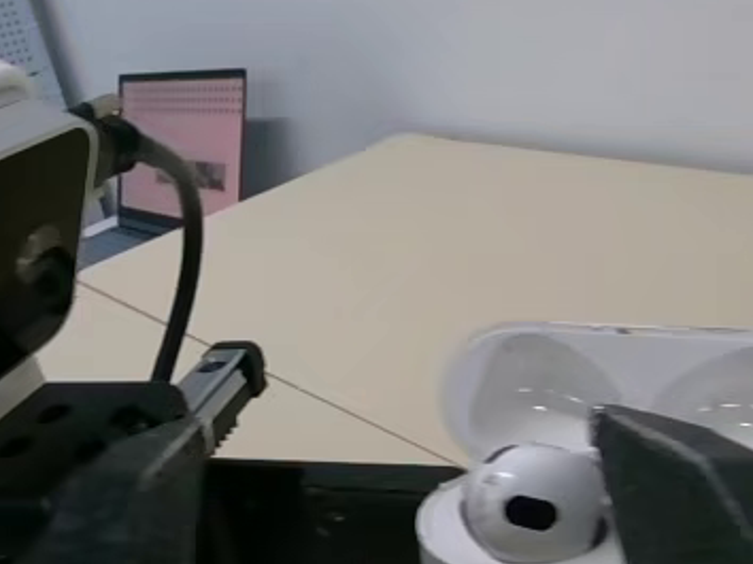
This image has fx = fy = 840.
(1) Does the earbud at [532, 505] measure wider than 41 millimetres across? Write 1 for yes and 0 for no.
Solution: 0
(2) Give me the range from the camera to the case lid at [524, 382]. Report lengths in millimetres. Roughly is fine. Don't use digits.
Solution: one hundred fourteen millimetres
(3) How far does the camera sit from the earbud at [532, 505] (millimetres)? Roughly is fine. Don't use digits.
Solution: one hundred three millimetres
